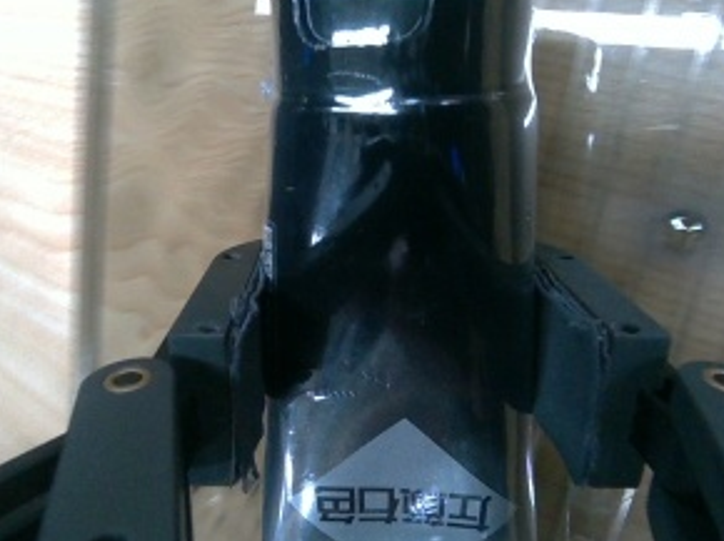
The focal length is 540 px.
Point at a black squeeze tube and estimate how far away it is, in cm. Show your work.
Location: (400, 245)
Edges: (265, 251), (533, 251)
Size in the image = 533 - 265 = 268 px
True size ≈ 4.0 cm
Distance = focal length × true size / size in the image = 540 × 4.0 / 268 = 8.1 cm
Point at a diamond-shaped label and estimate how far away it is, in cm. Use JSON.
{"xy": [400, 499], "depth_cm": 7.7}
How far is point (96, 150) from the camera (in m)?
0.191
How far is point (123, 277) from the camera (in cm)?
19.4
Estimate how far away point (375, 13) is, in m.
0.072
